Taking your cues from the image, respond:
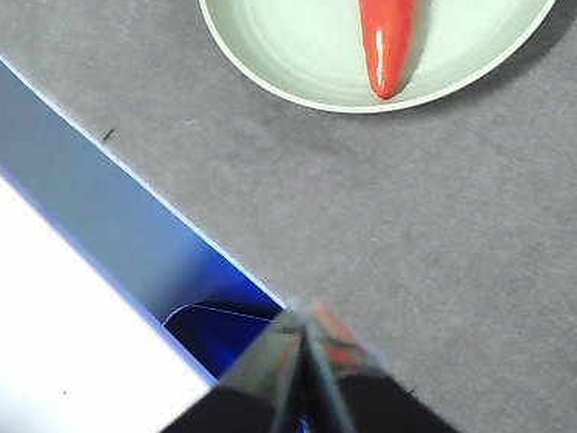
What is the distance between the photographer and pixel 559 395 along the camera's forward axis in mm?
306

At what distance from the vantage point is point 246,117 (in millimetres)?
379

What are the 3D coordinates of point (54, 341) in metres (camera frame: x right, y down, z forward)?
(-0.121, 0.065, 0.367)

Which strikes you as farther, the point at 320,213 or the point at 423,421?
the point at 320,213

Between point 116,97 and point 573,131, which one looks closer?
point 573,131

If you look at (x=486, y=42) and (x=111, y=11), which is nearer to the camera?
(x=486, y=42)

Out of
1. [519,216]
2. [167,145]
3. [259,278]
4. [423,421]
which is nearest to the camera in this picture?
[423,421]

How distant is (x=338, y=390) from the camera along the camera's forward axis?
0.316ft

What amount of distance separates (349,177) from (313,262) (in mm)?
47

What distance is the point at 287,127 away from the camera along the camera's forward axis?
0.371m

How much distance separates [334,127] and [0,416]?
0.745 ft

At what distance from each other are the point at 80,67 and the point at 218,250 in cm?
14.6

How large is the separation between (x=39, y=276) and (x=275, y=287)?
5.14 inches

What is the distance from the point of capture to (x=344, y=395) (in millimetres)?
95

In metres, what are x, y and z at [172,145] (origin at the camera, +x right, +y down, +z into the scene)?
(-0.064, -0.039, 0.385)

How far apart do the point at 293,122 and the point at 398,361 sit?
0.136 metres

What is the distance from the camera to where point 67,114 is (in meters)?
0.404

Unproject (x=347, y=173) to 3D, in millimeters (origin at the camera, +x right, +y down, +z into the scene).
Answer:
(31, -22, 357)

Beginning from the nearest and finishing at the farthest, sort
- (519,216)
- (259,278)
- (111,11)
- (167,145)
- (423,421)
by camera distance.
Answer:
(423,421), (519,216), (259,278), (167,145), (111,11)

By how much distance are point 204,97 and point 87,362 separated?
6.05 inches

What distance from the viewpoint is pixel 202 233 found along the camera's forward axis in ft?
1.199

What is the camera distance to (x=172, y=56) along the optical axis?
15.75 inches

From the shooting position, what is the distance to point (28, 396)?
1.193 ft
